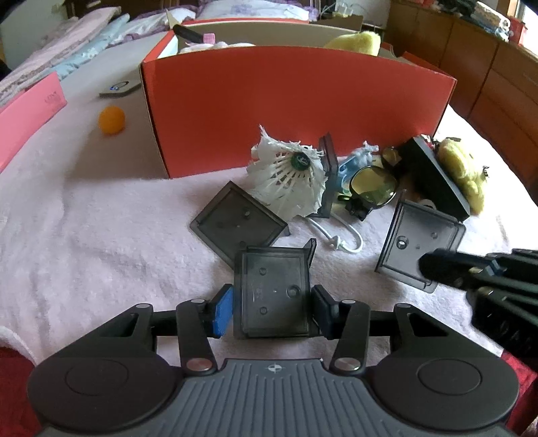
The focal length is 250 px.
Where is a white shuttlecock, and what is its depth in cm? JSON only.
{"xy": [289, 178], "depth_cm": 17.9}
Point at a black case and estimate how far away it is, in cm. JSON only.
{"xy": [436, 178], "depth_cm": 19.9}
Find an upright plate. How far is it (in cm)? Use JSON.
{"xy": [330, 173], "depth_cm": 17.6}
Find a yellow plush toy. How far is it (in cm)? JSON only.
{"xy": [460, 168], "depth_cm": 20.4}
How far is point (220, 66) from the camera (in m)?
0.158
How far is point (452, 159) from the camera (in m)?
0.209
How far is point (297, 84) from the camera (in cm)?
18.6
